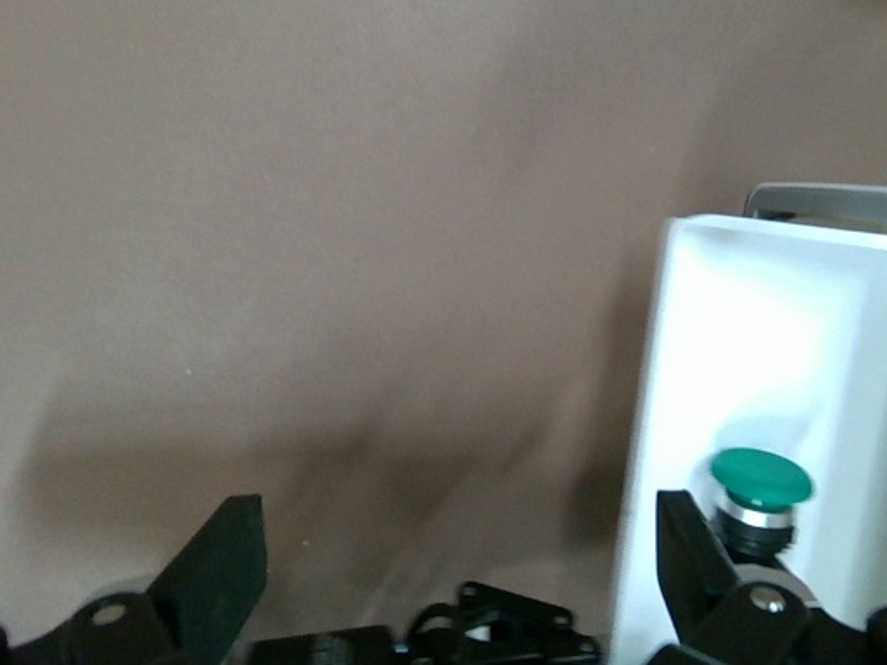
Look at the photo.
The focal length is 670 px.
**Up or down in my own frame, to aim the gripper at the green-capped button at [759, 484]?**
Go down.

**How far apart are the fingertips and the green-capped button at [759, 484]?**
12.3 cm from the fingertips.

